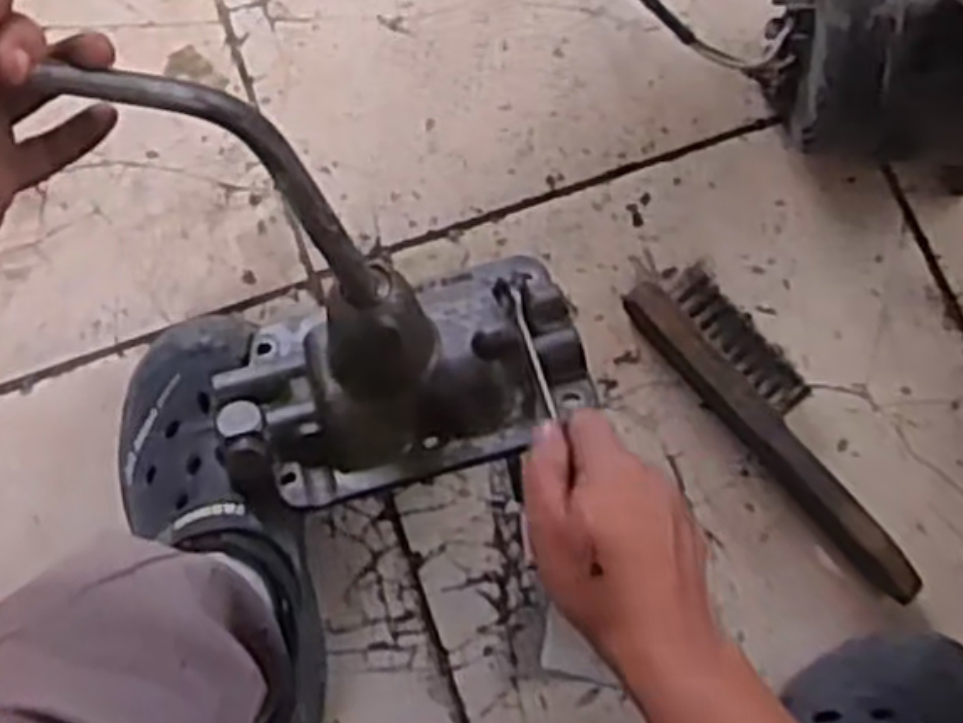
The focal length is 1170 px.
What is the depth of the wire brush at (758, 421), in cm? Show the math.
Opposite edges: (638, 277), (922, 588)
Physical span parallel to the image plane ≈ 27.3 cm
Span in the image = √((922 - 638)² + (588 - 277)²) = 421 px
Distance from the camera = focal length · physical span / span in the image = 1170 · 27.3 / 421 = 75.9 cm
